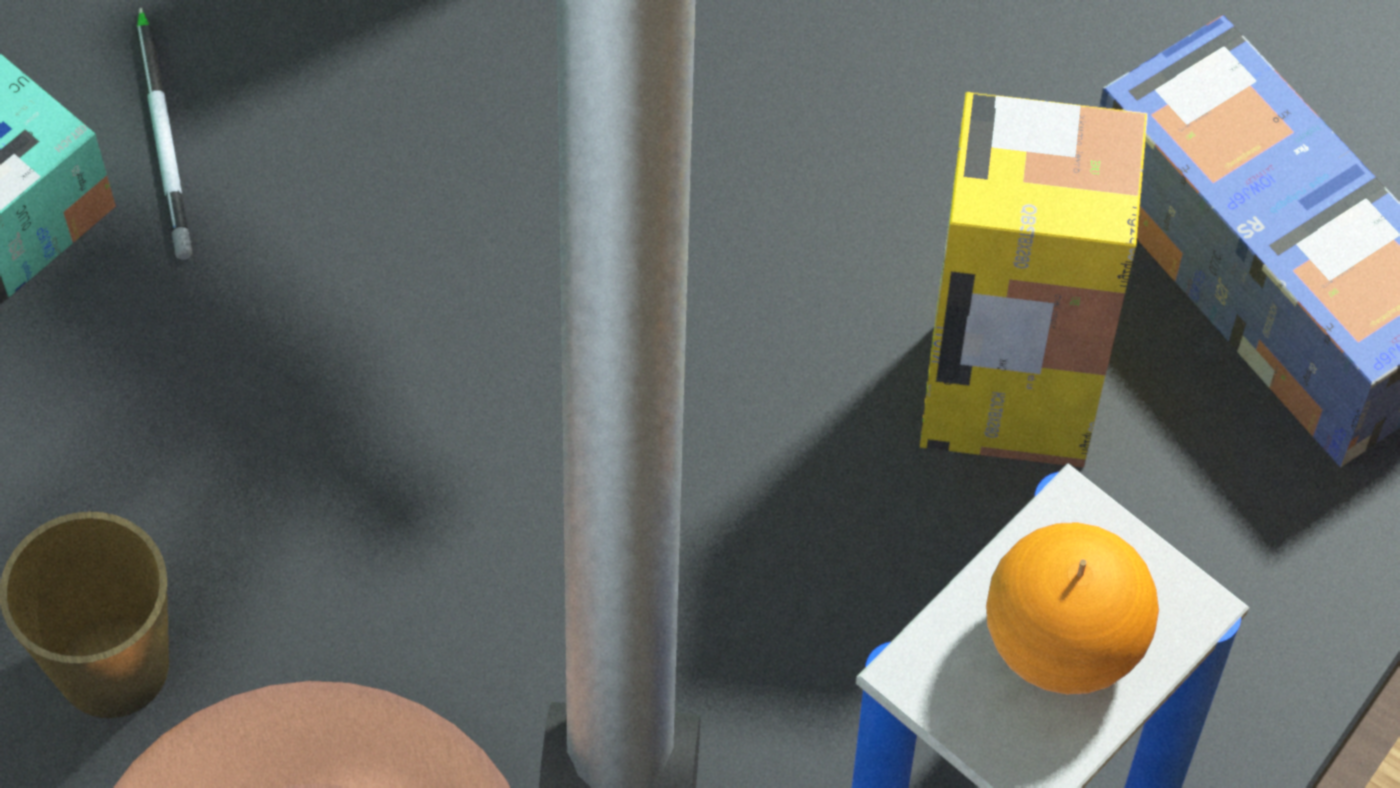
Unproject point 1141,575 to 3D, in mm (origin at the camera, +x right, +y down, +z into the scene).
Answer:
(162, 67, 1232)

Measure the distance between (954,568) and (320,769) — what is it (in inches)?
11.67

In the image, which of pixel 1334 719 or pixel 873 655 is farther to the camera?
pixel 1334 719

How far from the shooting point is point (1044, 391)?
1.47 metres

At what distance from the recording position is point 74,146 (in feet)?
5.03

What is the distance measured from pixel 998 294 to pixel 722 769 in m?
0.24

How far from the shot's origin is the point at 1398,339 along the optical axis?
1470 mm

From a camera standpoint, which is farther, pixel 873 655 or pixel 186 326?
pixel 186 326

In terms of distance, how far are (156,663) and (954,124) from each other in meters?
0.47

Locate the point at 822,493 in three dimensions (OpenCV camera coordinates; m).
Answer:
(0.056, 0.045, 1.523)

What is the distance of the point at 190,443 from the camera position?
153.4 centimetres

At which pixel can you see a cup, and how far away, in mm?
[91, 610], 1478 mm

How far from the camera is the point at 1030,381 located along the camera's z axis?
4.808 feet

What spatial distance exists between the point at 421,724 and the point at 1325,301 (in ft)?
1.44

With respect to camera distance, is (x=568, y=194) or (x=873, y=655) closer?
(x=568, y=194)

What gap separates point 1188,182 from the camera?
4.950ft

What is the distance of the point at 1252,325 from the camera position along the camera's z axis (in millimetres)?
1530

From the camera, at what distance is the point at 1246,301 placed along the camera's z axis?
152.2cm
